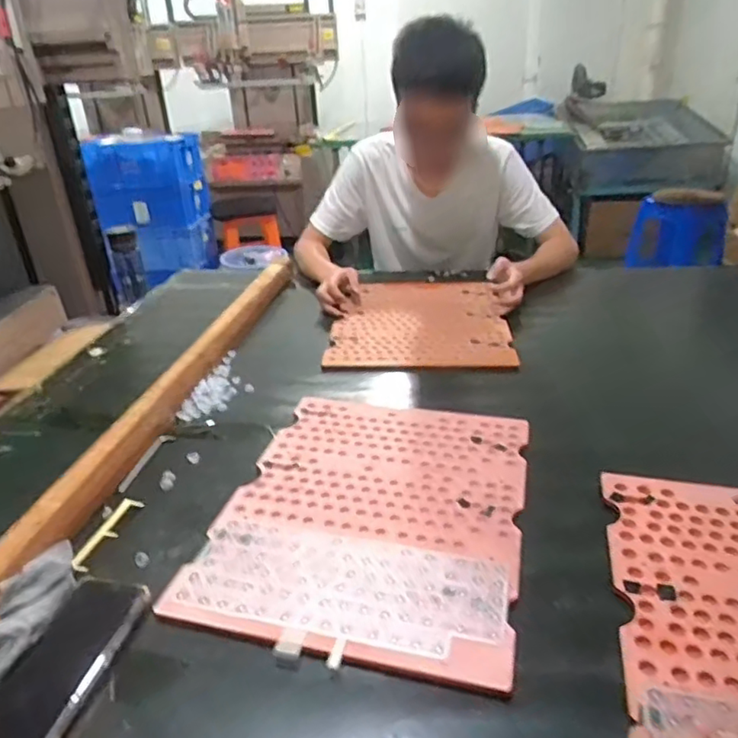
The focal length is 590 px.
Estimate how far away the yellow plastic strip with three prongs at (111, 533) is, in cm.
65.1
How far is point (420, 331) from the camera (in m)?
1.107
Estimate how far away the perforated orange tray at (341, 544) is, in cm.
66.0
